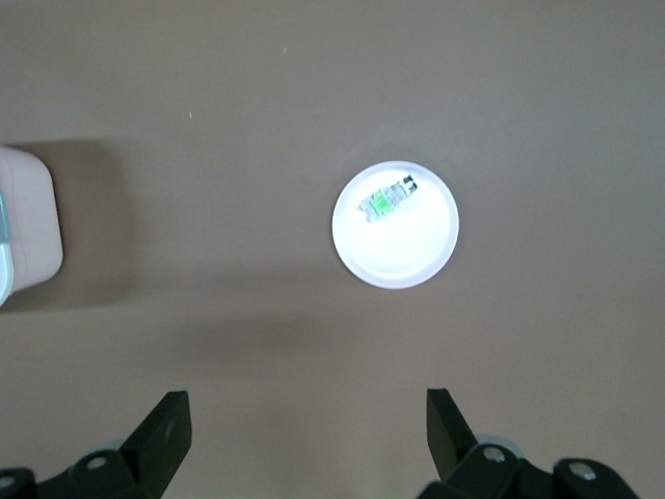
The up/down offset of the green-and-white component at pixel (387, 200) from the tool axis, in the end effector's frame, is 8cm up.
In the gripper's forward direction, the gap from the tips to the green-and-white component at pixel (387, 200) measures 42cm.
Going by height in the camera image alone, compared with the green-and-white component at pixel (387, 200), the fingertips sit lower.
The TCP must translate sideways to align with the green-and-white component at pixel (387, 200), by 9cm right.
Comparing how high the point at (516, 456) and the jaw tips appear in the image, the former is lower.
